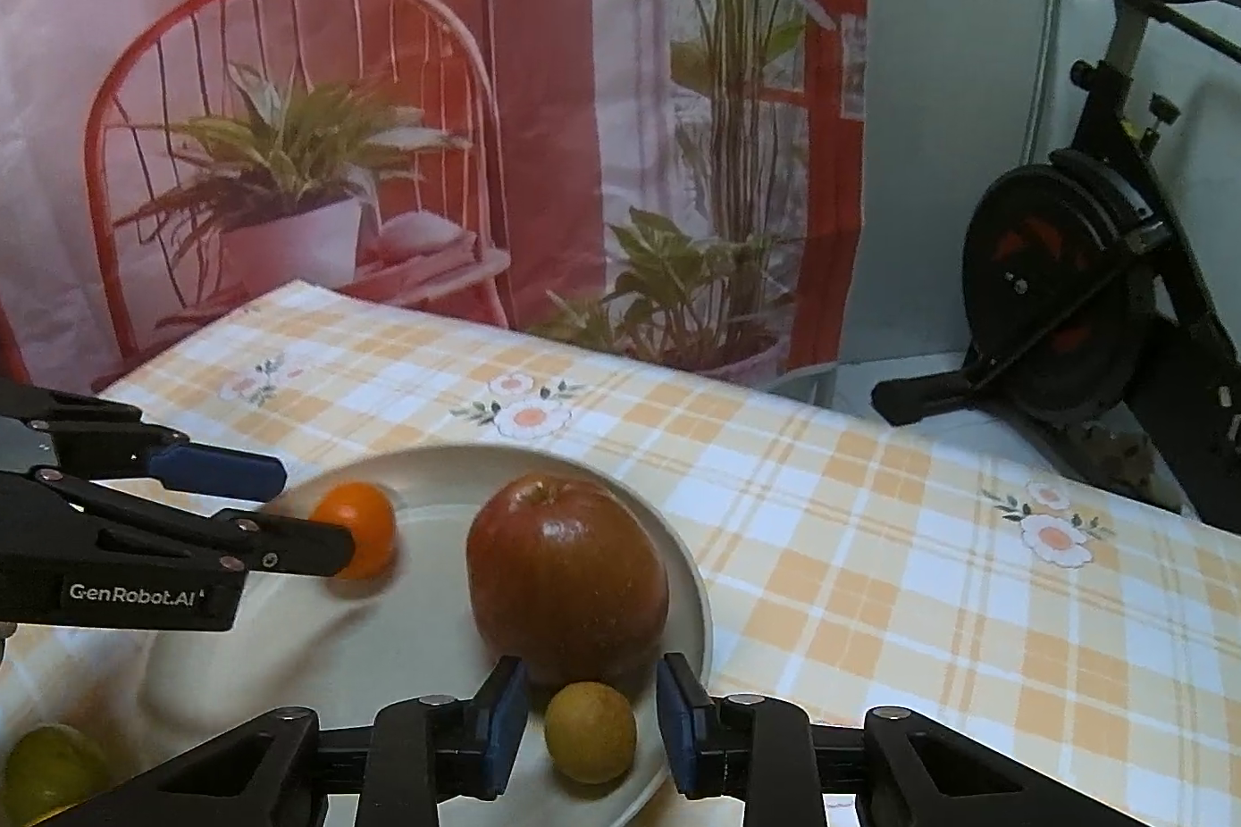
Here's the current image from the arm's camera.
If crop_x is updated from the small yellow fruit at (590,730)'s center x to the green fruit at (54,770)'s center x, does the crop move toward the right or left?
left
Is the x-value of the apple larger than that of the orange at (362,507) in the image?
yes
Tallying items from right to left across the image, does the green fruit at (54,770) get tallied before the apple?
no
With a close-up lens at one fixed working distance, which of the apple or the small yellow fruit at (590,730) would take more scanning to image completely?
the apple
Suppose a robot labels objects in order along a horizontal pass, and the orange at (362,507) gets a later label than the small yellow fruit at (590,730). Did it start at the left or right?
right
